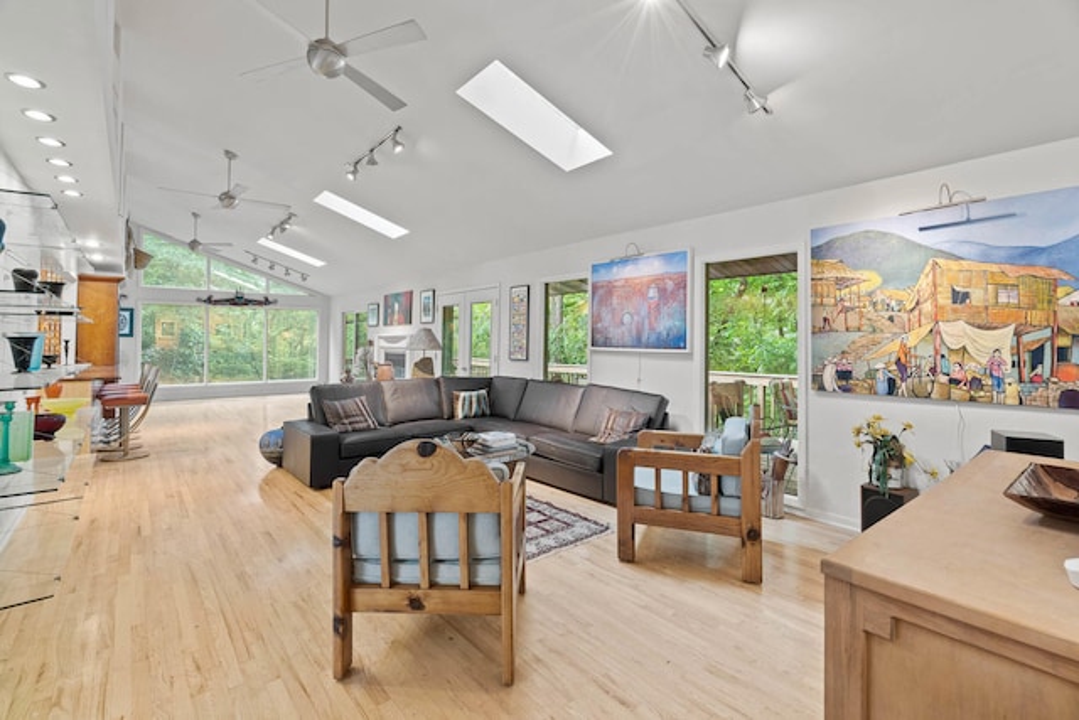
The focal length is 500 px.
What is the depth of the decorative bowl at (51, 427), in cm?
284.9
